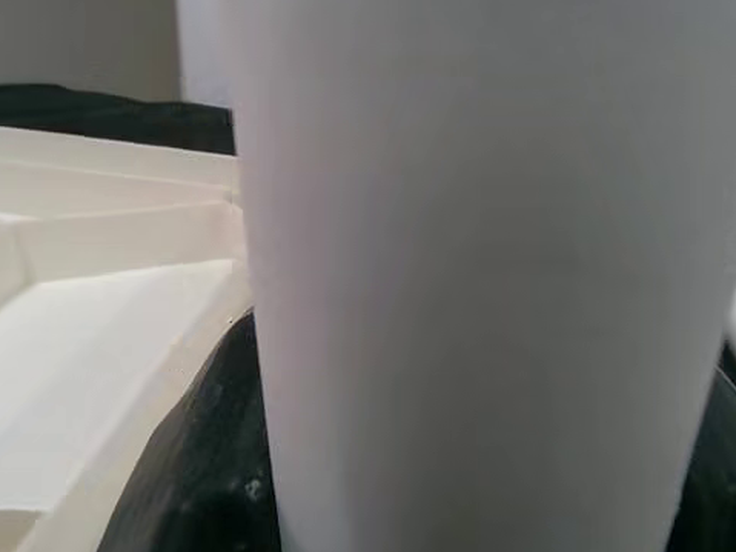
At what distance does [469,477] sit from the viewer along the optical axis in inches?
2.12

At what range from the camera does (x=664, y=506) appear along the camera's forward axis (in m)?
0.058

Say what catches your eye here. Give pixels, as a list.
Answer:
- close white tube [501,232]

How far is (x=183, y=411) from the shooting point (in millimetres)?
66

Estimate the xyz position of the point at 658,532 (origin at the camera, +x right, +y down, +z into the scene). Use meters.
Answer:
(0.027, 0.024, 0.059)

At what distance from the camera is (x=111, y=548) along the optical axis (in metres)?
0.058

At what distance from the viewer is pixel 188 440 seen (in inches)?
2.44

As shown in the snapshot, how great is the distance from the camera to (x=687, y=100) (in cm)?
4.5

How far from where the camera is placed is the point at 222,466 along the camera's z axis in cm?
5.9

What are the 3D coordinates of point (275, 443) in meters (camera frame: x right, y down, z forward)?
(-0.009, 0.016, 0.060)

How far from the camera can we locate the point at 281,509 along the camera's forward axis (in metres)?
0.061
